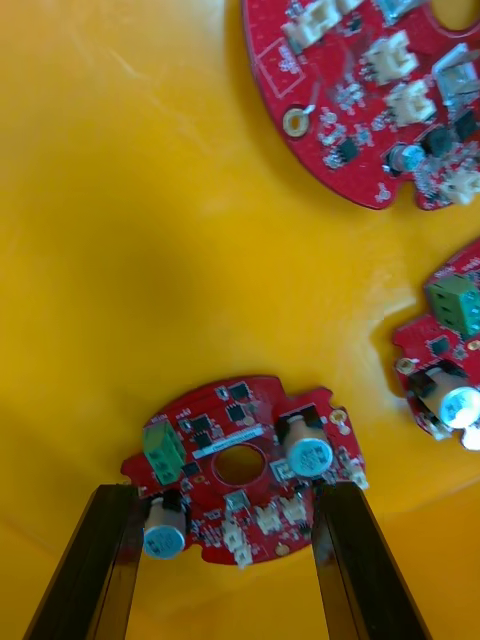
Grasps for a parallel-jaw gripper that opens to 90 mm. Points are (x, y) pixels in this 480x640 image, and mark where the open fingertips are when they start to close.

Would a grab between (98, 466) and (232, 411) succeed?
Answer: Yes

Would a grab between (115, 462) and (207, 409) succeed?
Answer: Yes

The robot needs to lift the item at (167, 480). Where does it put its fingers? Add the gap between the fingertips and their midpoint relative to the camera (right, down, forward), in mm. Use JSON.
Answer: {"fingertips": [[131, 462], [205, 429]], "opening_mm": 31, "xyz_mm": [-23, 50, 143]}

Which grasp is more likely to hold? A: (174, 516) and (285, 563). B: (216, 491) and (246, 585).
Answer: B

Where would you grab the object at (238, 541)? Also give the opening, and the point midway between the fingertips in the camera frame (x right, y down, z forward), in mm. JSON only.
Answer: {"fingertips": [[228, 497], [248, 578]], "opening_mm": 46, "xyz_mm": [4, 95, 162]}

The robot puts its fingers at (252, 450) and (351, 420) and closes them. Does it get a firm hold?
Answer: Yes

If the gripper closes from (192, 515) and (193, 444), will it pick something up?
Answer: No

